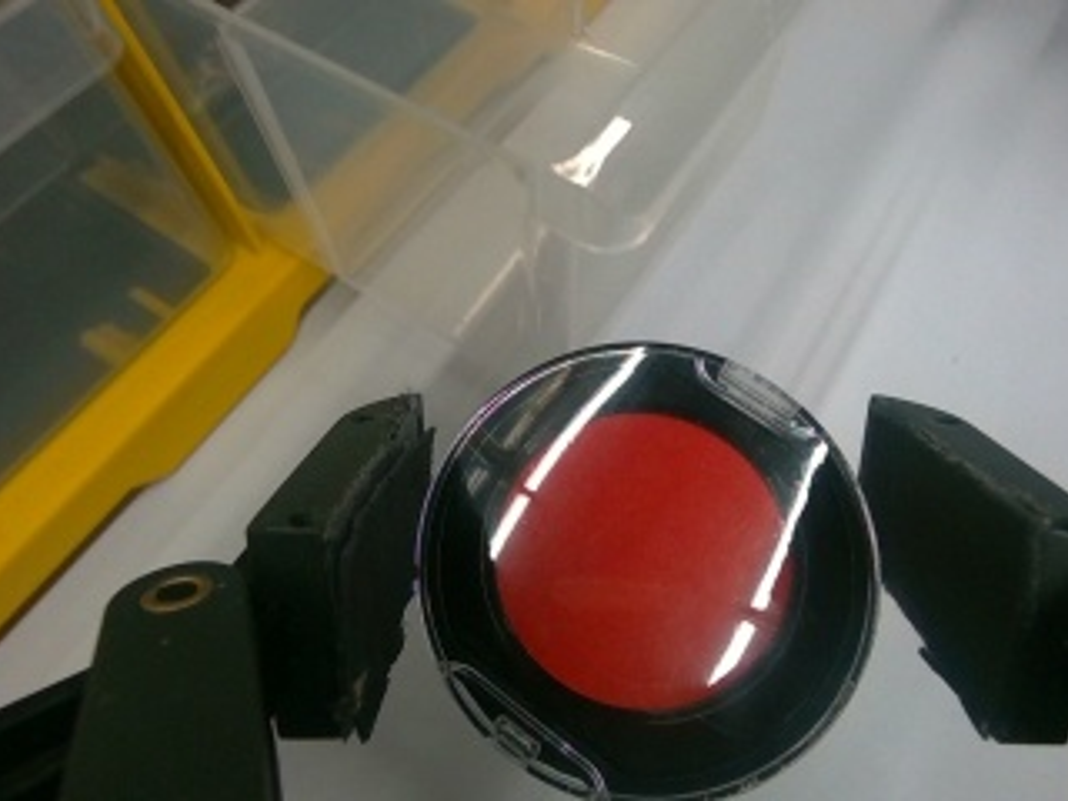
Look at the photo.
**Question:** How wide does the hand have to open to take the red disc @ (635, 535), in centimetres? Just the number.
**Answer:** 3.3

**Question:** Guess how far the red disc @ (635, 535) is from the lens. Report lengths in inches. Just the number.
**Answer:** 3.3

